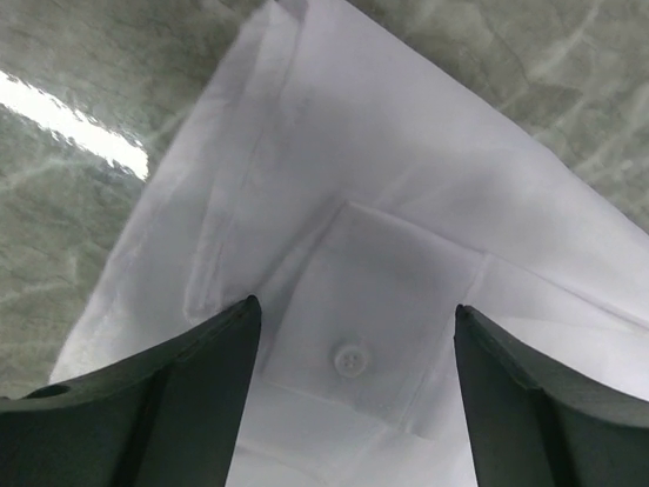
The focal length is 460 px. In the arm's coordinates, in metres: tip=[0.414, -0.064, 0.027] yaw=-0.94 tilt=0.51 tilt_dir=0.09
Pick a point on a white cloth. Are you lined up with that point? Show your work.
White cloth: pixel (335, 182)
Going straight down, the gripper lands at: (350, 297)
Offset right in the picture ≈ -0.003 m
Offset up in the picture ≈ 0.040 m
Picture right, in the arm's axes = (cos(yaw), sin(yaw)) = (cos(-0.94), sin(-0.94)) = (0.590, -0.808)
Picture up, in the arm's axes = (-sin(yaw), cos(yaw)) = (0.808, 0.590)
Move = offset right × picture right + offset up × picture up = -0.003 × (0.590, -0.808) + 0.040 × (0.808, 0.590) = (0.031, 0.026) m
Goal = tip + move = (0.414, -0.064) + (0.031, 0.026) = (0.445, -0.038) m
Distance to move = √(0.031² + 0.026²) = 0.040 m
Lined up (within 0.02 m)? 0.040 ≥ 0.02, so no
